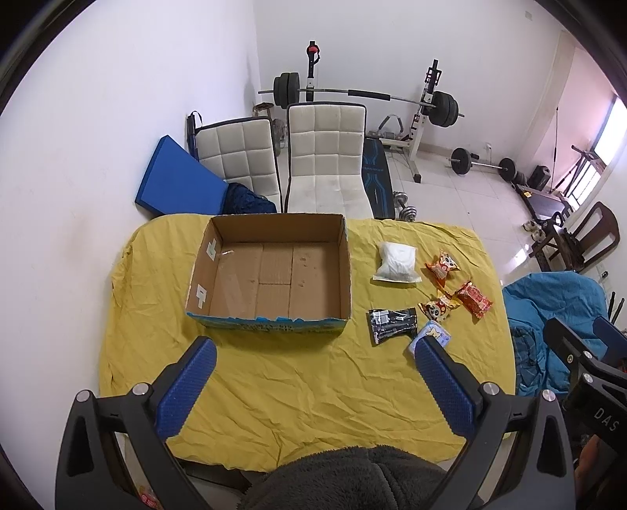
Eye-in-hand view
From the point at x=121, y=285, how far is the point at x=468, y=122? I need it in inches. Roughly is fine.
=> 116 in.
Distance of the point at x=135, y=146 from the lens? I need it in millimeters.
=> 563 mm.
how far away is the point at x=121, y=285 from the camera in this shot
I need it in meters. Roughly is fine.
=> 0.53 m.
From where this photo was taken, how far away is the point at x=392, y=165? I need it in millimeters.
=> 2060 mm.
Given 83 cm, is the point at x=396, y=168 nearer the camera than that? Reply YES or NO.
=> NO.
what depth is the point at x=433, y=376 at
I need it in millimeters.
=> 93 mm.
